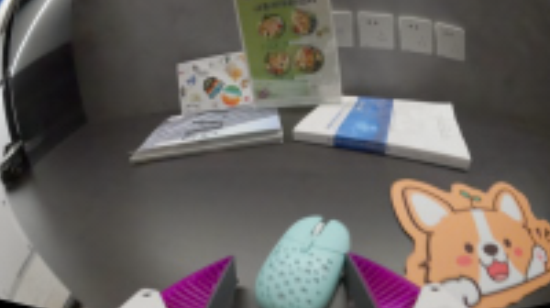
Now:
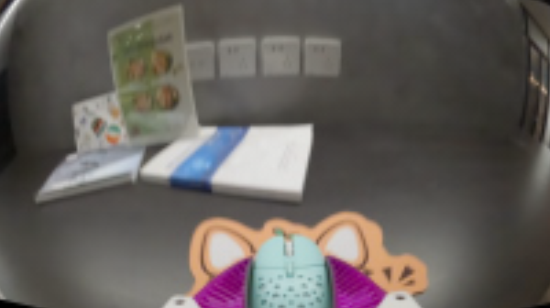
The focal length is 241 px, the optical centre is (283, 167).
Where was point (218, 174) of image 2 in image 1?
[390, 137]
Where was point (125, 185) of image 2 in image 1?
[268, 144]
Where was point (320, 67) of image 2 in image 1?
[449, 50]
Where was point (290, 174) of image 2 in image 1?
[454, 144]
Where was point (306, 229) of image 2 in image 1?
[483, 193]
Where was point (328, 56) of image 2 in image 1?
[455, 41]
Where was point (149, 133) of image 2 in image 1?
[282, 96]
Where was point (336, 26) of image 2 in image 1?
[460, 14]
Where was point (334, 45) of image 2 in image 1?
[459, 32]
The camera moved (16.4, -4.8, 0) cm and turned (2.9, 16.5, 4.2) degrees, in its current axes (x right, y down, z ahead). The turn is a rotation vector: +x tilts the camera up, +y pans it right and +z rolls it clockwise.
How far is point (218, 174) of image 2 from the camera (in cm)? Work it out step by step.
Same point in image 1: (390, 137)
Lens distortion: too large to triangulate
Depth by eye ≈ 38.4 cm
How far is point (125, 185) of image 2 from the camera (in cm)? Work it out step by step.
Same point in image 1: (268, 144)
Lens distortion: too large to triangulate
Depth by eye ≈ 39.1 cm
